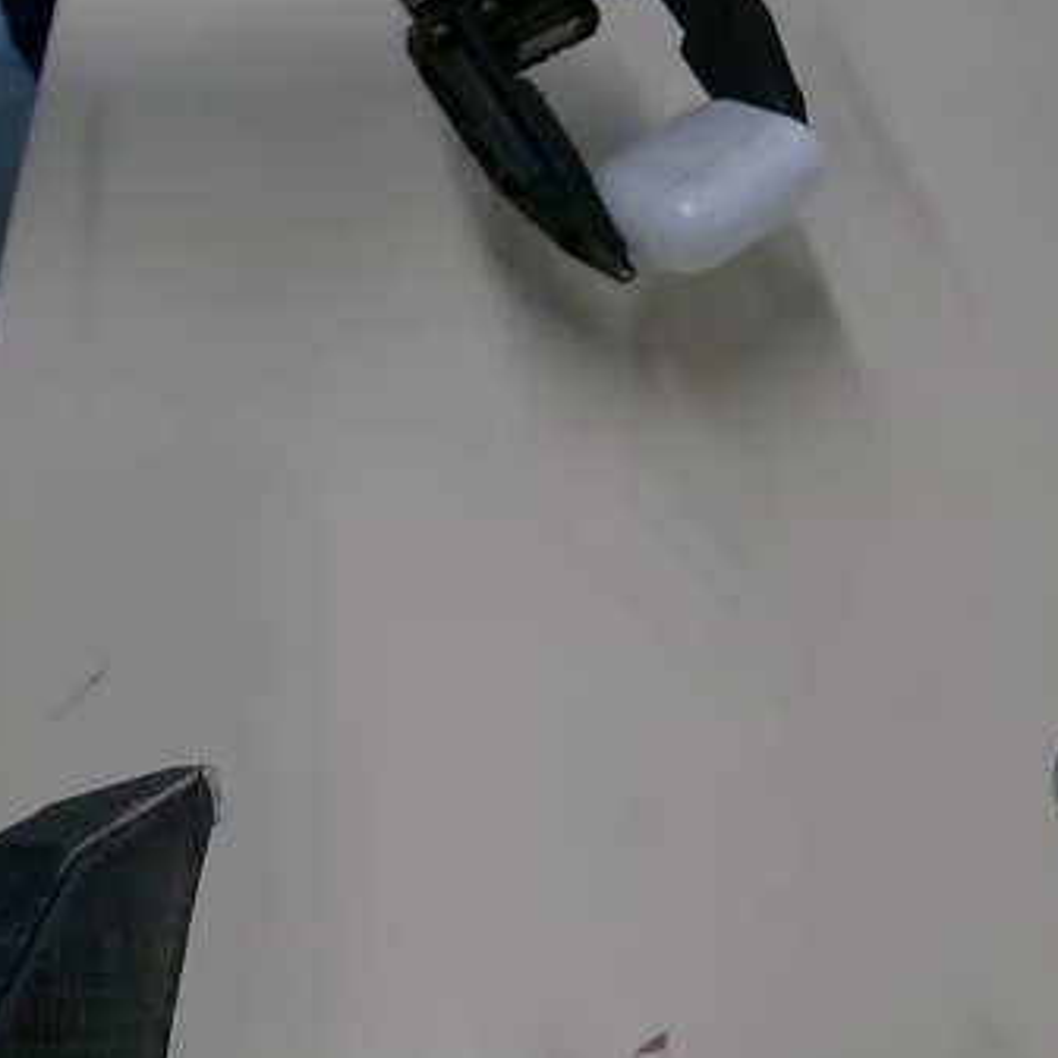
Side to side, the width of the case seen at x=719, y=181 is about 5.1cm.
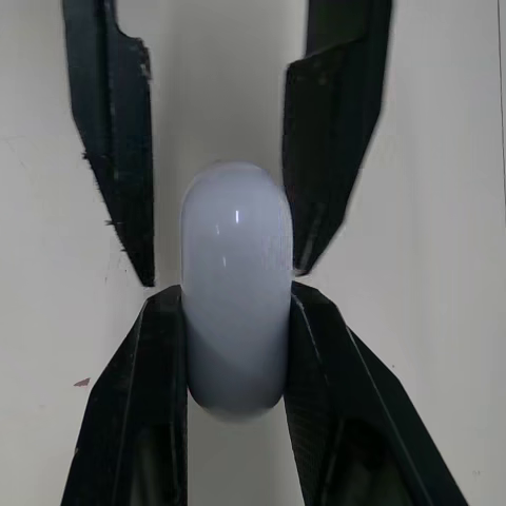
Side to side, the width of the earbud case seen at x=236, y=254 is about 2.0cm.
